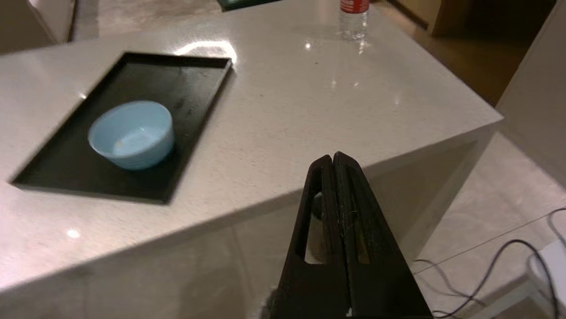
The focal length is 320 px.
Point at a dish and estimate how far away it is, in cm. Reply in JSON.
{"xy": [131, 134], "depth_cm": 53.1}
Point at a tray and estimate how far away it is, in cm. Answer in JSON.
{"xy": [189, 92], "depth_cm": 60.3}
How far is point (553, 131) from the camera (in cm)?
147.3
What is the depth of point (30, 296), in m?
0.390
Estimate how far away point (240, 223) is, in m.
0.456
